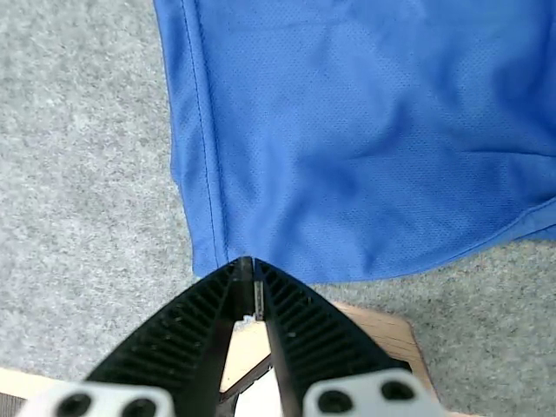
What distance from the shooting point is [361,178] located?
0.194 metres

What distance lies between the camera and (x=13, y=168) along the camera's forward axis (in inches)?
8.07

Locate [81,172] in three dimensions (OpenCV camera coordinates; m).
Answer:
(-0.096, -0.017, 0.203)

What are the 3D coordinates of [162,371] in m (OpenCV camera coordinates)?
(-0.022, 0.035, 0.084)

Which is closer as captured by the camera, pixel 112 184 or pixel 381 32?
pixel 381 32

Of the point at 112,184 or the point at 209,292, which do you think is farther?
the point at 112,184

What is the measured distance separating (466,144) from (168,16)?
0.150 metres

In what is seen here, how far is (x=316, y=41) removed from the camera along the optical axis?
18.0 centimetres

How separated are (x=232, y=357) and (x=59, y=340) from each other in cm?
10.2

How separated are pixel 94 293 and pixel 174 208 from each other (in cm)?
7.0

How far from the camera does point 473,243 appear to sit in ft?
0.651

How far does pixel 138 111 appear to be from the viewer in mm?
193

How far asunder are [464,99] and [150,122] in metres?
0.148

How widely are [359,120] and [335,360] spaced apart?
0.129 metres

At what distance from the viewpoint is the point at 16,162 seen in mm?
204

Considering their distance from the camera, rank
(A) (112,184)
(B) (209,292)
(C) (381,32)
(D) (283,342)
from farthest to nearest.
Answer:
(A) (112,184) > (C) (381,32) > (B) (209,292) > (D) (283,342)

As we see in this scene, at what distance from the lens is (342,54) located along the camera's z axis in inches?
7.12

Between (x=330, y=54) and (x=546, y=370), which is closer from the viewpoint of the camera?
(x=330, y=54)

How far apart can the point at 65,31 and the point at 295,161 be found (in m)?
0.124

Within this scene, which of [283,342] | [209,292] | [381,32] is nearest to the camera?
[283,342]

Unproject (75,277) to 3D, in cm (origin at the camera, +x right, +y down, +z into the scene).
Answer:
(-10.7, 4.0, 22.0)

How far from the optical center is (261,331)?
22.1 centimetres

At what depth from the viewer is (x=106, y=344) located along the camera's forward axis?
0.756 feet
